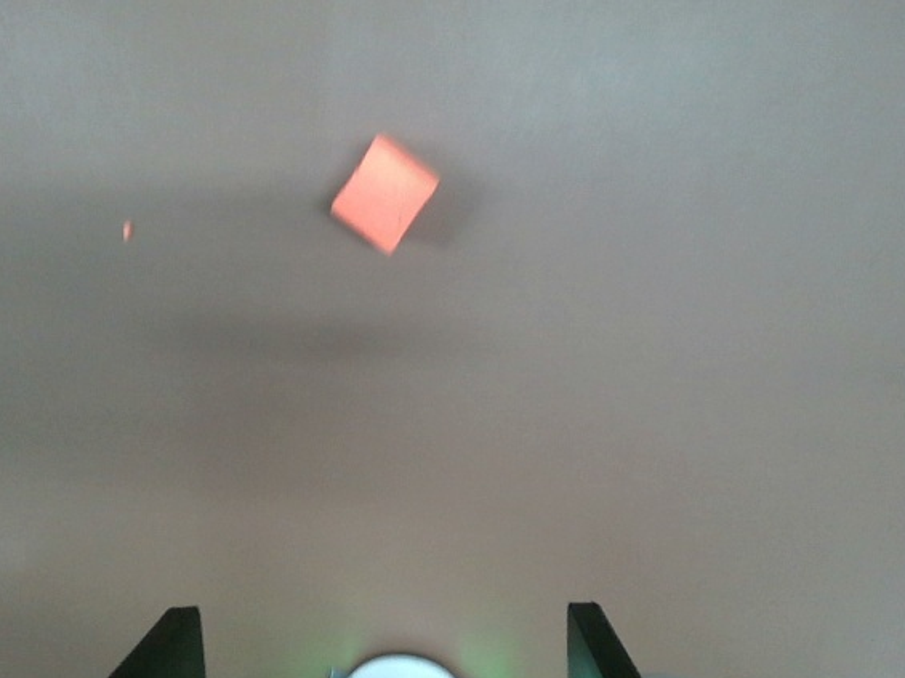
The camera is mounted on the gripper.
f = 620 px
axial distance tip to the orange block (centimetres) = 33.3
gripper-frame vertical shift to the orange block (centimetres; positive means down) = -17.7
